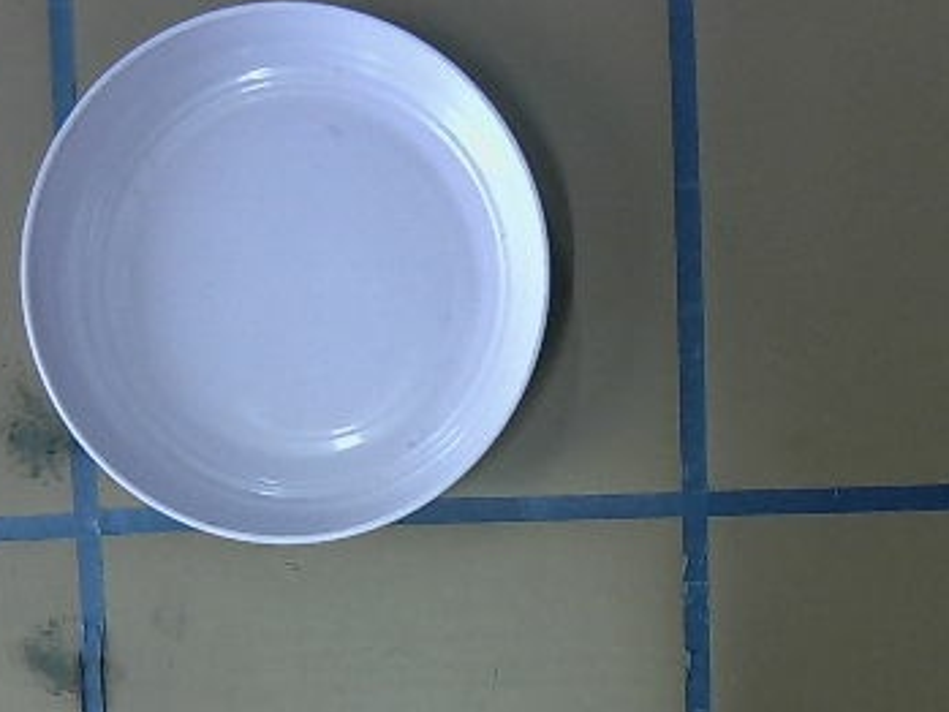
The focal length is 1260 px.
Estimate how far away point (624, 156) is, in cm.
47.9
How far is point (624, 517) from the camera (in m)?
0.487
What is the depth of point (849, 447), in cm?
48.0
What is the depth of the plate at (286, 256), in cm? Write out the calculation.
True size: about 19.8 cm
Edge pixels: (285, 4), (285, 542)
Size in the image = 542 - 4 = 538 px
Depth = focal length * true size / size in the image = 1260 * 19.8 / 538 = 46.4 cm
